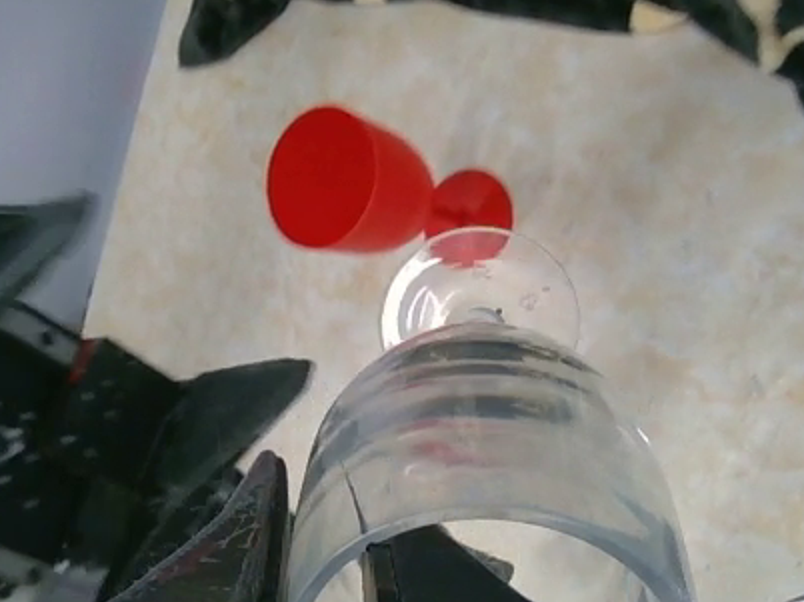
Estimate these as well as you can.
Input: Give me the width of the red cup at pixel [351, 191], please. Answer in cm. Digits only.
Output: 9.7
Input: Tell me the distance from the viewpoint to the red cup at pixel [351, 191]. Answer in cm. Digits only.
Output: 43.2
